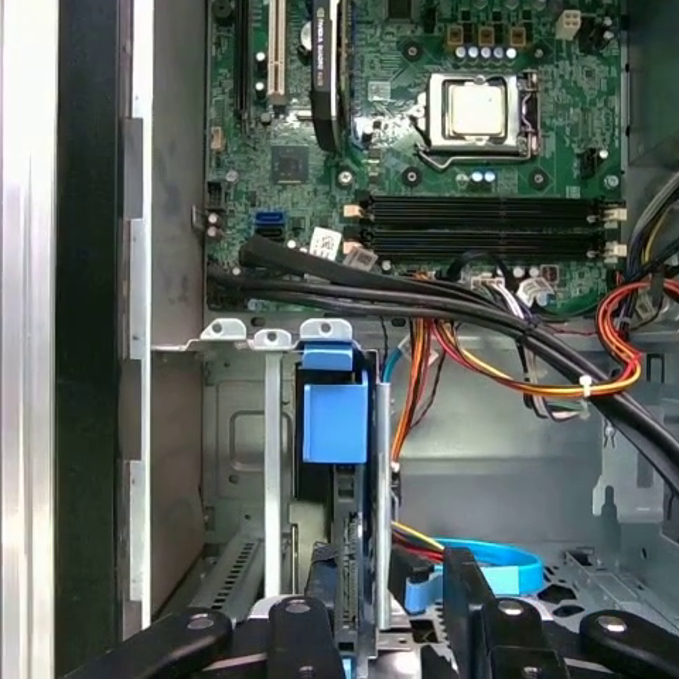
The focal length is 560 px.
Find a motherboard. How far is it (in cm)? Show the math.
Location: (391, 135)
Opposite edges: (207, 157), (621, 157)
Span in pixels = 621 − 207 = 414 px
True span ≈ 24.6 cm
Distance = focal length × true span / span in pixels = 560 × 24.6 / 414 = 33.3 cm
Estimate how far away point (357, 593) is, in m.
0.194
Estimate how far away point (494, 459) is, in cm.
34.5
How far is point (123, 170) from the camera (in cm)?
17.4
